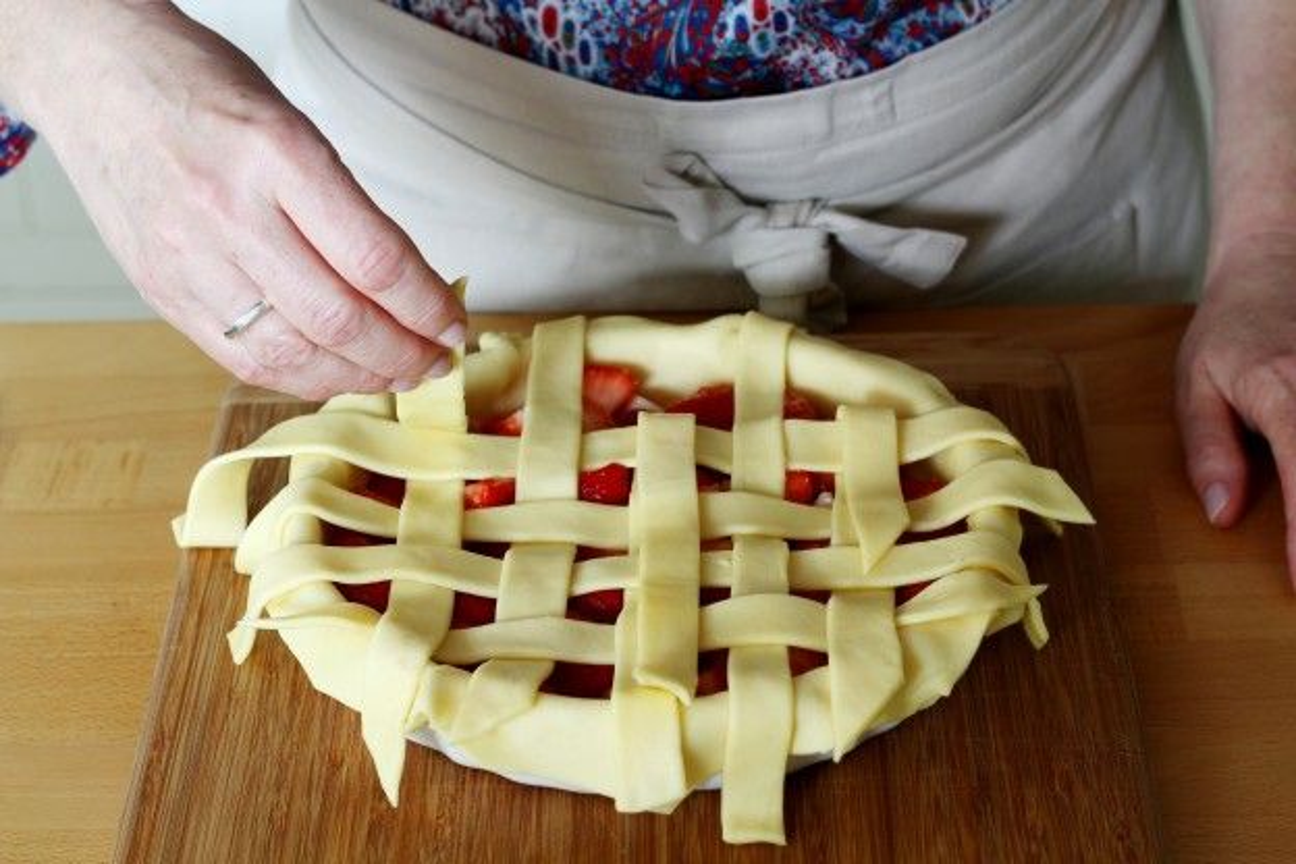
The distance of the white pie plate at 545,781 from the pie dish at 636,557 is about 8.6cm.
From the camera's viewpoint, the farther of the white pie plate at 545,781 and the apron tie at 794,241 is the apron tie.
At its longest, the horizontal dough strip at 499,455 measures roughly 29.4cm.
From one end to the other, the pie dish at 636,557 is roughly 31.9cm.
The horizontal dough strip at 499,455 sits 95.6cm from the camera.
